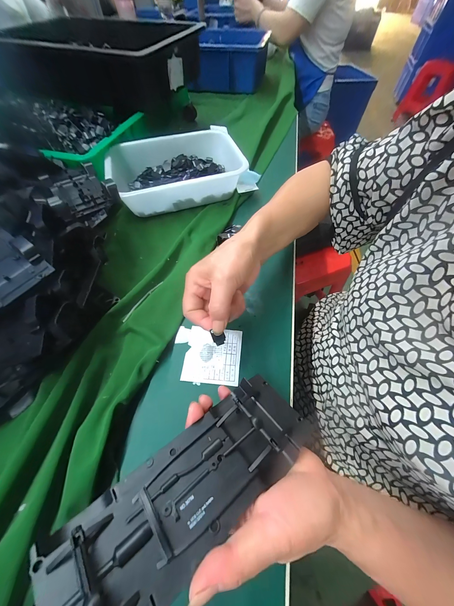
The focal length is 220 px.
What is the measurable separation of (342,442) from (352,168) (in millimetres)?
358

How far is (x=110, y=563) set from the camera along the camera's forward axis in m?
0.127

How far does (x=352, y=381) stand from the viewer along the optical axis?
10.61 inches

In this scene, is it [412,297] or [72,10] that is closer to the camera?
[412,297]

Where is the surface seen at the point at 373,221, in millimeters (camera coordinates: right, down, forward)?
(187, -105, 280)

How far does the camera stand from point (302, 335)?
0.400m

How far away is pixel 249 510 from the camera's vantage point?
15.2 cm

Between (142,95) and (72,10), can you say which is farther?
(72,10)

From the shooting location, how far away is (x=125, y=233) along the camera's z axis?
392 millimetres

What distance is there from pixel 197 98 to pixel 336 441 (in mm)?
1036

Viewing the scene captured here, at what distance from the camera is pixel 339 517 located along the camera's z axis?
0.502 ft

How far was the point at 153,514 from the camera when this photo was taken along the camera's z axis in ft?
0.469

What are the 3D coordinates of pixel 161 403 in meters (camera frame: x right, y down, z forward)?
(-0.073, 0.110, 0.240)

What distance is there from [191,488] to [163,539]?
2.8cm

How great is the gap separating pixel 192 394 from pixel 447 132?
34.4 cm

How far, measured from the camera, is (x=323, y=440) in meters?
0.337

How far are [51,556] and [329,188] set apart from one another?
0.422m

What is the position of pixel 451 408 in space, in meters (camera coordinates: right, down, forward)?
(0.173, 0.081, 0.170)

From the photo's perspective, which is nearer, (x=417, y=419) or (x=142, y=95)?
(x=417, y=419)

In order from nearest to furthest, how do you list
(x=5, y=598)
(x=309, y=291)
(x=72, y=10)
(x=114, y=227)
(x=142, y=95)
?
1. (x=5, y=598)
2. (x=114, y=227)
3. (x=142, y=95)
4. (x=309, y=291)
5. (x=72, y=10)

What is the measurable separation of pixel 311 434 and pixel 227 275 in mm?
302

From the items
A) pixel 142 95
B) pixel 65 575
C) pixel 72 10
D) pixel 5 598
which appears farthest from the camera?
pixel 72 10

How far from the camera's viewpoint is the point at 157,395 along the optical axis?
0.245 m
